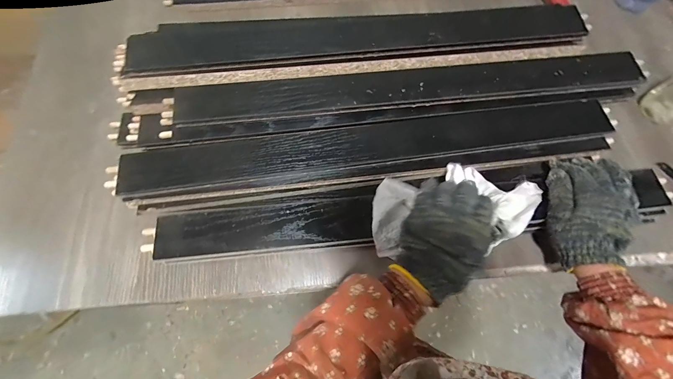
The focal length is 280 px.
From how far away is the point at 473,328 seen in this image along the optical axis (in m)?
1.14

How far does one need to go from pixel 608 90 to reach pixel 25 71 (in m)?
0.89

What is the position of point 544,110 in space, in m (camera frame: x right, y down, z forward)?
(0.294, -0.112, 0.398)

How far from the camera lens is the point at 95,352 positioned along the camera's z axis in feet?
3.45

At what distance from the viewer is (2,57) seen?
461mm

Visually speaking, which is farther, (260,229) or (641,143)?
(641,143)

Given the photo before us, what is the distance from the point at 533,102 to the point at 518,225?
0.20 metres

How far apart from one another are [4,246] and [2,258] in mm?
17

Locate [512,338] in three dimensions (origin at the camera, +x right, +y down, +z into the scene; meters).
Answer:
(0.700, 0.593, 1.123)

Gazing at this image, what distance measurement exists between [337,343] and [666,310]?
0.32 m

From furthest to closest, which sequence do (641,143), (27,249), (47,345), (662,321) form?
1. (47,345)
2. (641,143)
3. (27,249)
4. (662,321)

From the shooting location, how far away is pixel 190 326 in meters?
1.09

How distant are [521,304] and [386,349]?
120.8 centimetres

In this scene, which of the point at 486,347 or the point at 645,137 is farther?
the point at 486,347

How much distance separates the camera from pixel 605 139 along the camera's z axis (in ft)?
1.31

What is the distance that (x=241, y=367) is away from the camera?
1055mm

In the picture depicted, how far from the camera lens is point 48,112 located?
1.440 ft

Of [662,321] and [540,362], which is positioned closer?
[662,321]

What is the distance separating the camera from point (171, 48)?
0.40 metres

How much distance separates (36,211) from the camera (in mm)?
386

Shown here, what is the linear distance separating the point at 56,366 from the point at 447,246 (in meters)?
1.47

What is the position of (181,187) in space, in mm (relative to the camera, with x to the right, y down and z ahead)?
(-190, -2, 348)

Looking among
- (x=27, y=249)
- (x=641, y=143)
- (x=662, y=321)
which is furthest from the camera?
(x=641, y=143)
